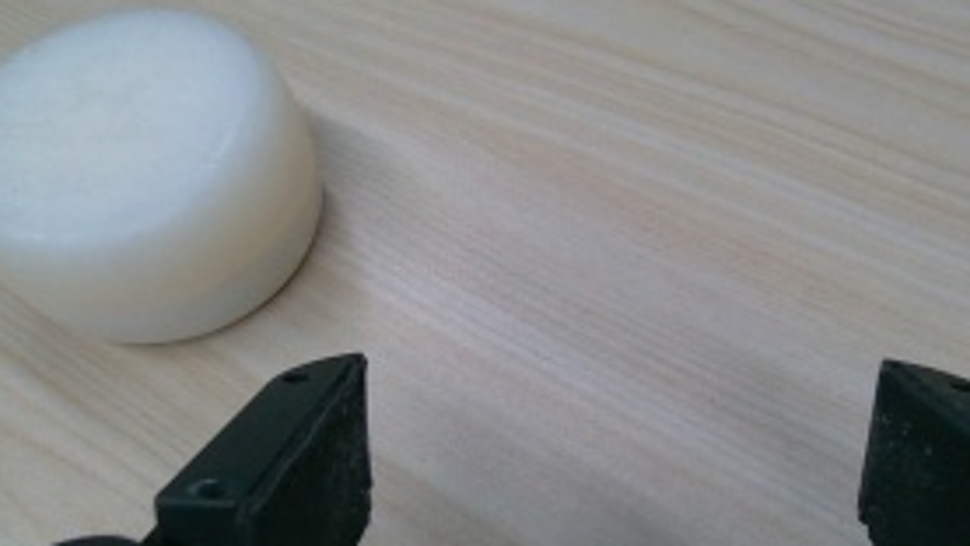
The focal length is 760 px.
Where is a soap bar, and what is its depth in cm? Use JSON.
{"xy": [131, 173], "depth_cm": 13.4}
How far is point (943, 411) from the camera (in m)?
0.084
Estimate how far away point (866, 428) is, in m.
0.141
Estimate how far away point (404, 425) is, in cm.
14.4
